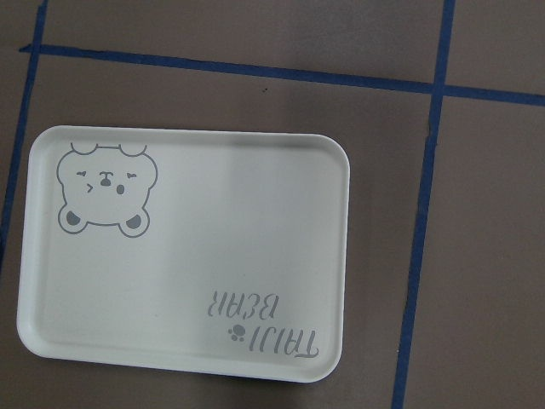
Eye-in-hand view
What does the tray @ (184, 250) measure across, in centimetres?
31.2 cm

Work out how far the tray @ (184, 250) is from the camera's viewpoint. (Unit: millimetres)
378 mm

